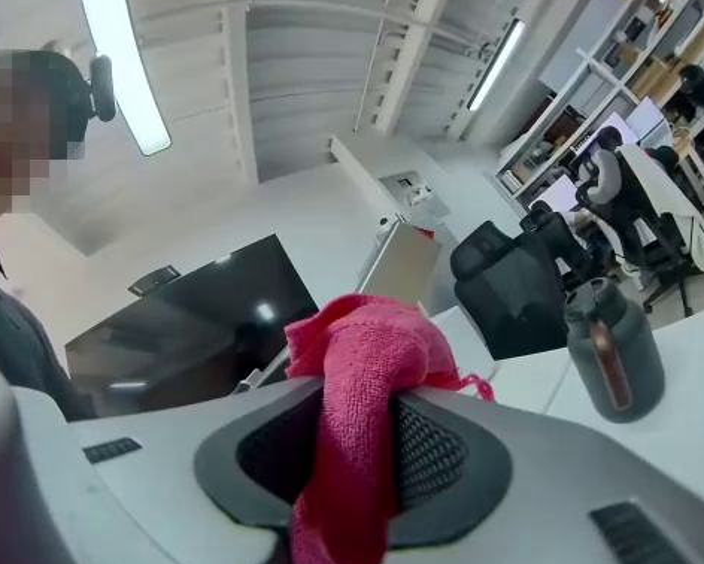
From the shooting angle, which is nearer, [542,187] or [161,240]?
[161,240]

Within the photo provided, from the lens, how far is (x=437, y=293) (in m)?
1.206

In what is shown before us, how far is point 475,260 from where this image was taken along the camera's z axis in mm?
1018

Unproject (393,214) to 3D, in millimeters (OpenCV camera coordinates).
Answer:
(361, -598, 1910)

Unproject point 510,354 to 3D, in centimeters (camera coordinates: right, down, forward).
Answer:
(75.7, 35.6, 92.5)

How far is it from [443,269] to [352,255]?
805mm

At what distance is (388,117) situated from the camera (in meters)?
2.040

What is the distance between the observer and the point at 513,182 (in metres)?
2.433

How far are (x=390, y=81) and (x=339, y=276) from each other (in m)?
2.021

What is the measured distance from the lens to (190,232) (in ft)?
5.531

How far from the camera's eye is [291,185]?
2033mm

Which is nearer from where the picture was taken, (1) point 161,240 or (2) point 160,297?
(2) point 160,297

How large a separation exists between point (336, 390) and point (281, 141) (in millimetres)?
2362

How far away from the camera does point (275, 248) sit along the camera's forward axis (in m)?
1.009

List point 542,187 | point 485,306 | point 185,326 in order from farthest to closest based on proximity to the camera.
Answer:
1. point 542,187
2. point 485,306
3. point 185,326

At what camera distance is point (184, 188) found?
170.5cm

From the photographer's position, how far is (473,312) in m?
1.088

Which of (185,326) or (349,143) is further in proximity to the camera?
(349,143)

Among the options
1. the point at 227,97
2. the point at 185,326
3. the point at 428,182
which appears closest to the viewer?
the point at 185,326

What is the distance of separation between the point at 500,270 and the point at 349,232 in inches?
50.61

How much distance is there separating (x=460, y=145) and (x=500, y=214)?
4.448 feet

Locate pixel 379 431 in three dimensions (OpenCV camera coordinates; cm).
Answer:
(1.1, 6.0, 8.2)

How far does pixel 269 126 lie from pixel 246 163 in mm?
390
